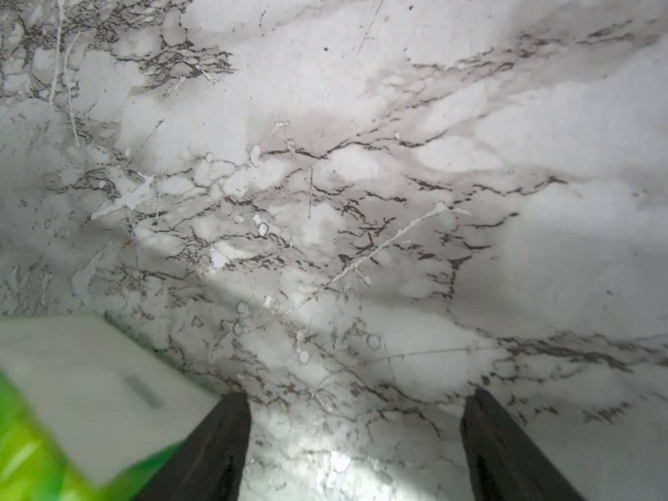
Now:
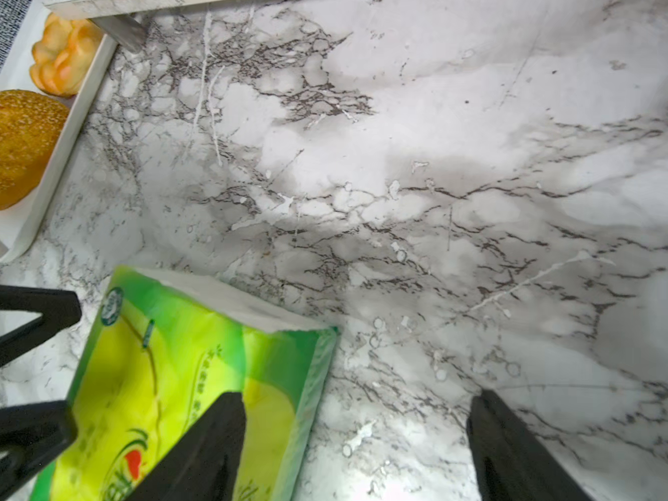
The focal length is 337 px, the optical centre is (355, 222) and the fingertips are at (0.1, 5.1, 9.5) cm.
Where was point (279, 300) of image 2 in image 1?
[141, 294]
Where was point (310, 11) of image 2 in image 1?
out of view
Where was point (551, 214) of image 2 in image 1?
[409, 166]
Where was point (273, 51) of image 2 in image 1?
[130, 10]
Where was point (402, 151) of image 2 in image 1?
[263, 111]
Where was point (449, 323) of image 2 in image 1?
[311, 299]
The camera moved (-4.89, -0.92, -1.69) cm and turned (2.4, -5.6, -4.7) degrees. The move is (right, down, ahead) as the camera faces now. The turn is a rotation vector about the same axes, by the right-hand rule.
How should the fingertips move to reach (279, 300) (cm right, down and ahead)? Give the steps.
Match in image 1: (141, 294)
Lens distortion: small
With the camera's turn undone = (141, 294) rotated by (-2.4, 5.6, 4.7) degrees = (178, 289)
Parallax in x = 178 - 279 = -101 px
Pixels from centre = 178 - 355 = -177 px
Depth = (focal length · move right - pixels from centre · move ahead) / parallax = (337 · (-4.89) - (-177) · (-1.69)) / (-101) = (-1647.93 - 299.13) / (-101) = -1947.06 / (-101) = 19.3 cm
Right of the camera ≈ -4.3 cm
Down from the camera ≈ 4.2 cm
Offset = (right, down, depth) - fingertips = (-4.3, 4.2, 19.3) - (0.1, 5.1, 9.5) = (-4.4, -0.9, 9.8) cm
Between the fingers? no
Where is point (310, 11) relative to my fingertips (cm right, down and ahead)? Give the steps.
Match in image 1: out of view, so can't triangulate
Estimated depth ≈ 23.5 cm
Right of the camera ≈ -3.1 cm
Down from the camera ≈ -13.7 cm
Offset = (right, down, depth) - fingertips = (-3.1, -13.7, 23.5) - (0.1, 5.1, 9.5) = (-3.2, -18.8, 14.0) cm
Between the fingers? no
